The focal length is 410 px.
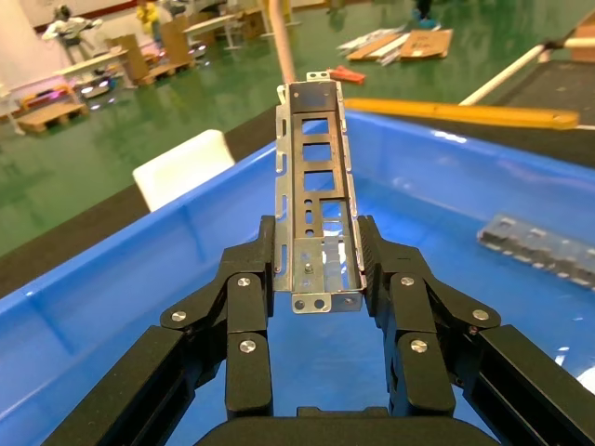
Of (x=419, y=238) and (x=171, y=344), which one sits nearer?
(x=171, y=344)

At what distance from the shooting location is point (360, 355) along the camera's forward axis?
266mm

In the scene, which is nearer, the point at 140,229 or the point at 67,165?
the point at 140,229

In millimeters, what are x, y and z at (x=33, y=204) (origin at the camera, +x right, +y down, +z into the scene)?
(-1793, -123, 2715)

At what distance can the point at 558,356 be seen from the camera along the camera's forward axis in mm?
251

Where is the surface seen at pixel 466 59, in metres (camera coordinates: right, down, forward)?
(1.542, -1.501, 3.714)

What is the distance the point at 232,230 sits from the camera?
350mm

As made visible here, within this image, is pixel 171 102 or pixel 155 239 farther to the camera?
pixel 171 102

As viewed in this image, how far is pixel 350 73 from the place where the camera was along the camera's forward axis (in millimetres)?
3818

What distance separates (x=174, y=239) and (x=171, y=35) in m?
4.821

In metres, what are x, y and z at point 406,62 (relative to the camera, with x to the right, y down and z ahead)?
(1.023, -1.506, 3.813)

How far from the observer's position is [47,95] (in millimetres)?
4123

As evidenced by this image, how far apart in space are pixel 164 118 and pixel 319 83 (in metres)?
3.653

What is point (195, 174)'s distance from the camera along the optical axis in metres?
0.456

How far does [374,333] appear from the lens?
277 mm

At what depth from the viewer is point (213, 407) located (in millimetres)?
248

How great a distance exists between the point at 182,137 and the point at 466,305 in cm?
338.1

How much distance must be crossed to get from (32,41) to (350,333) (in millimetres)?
5160

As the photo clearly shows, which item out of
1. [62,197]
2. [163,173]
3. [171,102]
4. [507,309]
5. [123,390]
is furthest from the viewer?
[171,102]

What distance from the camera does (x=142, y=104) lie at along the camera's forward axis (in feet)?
12.570

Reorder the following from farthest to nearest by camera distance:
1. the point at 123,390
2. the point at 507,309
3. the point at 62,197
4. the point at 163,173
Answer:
the point at 62,197 → the point at 163,173 → the point at 507,309 → the point at 123,390

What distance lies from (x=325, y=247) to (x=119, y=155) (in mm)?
3317

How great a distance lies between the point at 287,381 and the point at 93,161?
10.784ft
